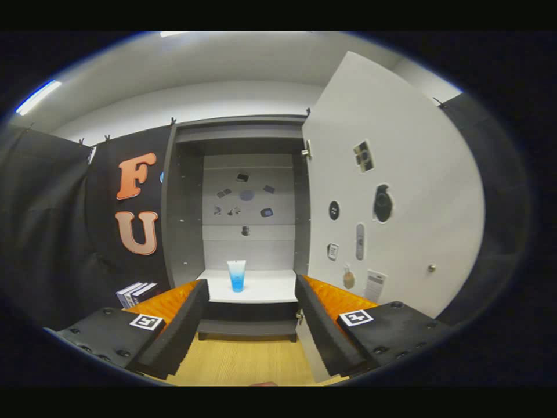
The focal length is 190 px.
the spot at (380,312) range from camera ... 0.08 metres
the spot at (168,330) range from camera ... 0.06 metres
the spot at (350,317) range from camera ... 0.08 metres
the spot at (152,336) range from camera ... 0.05 metres
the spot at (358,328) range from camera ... 0.07 metres
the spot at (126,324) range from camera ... 0.05 metres
